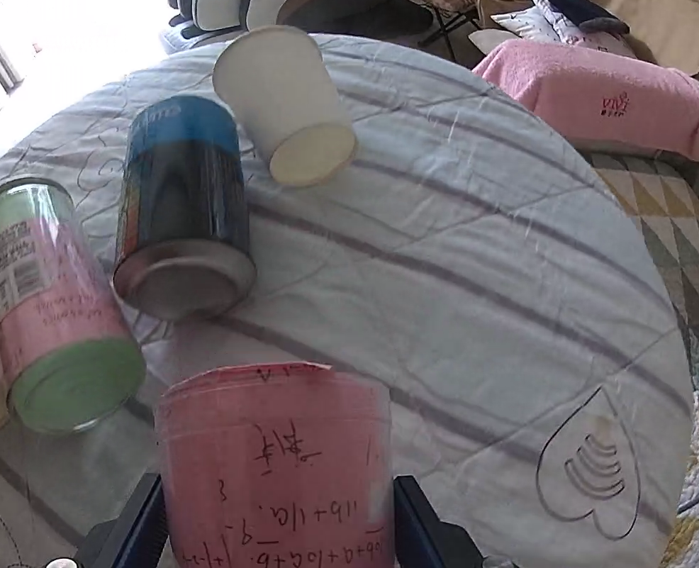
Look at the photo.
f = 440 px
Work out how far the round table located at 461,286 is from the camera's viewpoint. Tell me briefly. Depth: 8.6 inches.
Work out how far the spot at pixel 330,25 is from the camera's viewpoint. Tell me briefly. Depth: 63.0 inches.
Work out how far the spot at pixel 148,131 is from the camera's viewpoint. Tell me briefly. Depth: 8.0 inches.
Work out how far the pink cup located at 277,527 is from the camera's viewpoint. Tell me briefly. Depth: 3.0 inches.
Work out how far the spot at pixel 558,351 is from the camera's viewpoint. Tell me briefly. Depth: 7.9 inches.
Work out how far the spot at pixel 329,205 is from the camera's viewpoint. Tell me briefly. Depth: 9.8 inches.
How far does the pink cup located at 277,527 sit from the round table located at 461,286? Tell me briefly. Around 6.6 inches, point to point.
